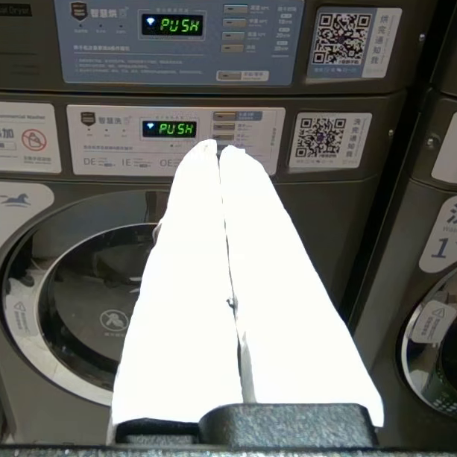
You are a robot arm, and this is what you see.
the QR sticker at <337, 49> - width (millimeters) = 63
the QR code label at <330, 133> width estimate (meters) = 0.101
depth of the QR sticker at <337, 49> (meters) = 0.592
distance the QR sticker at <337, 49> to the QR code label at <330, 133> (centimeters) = 11.7
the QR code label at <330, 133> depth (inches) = 26.1
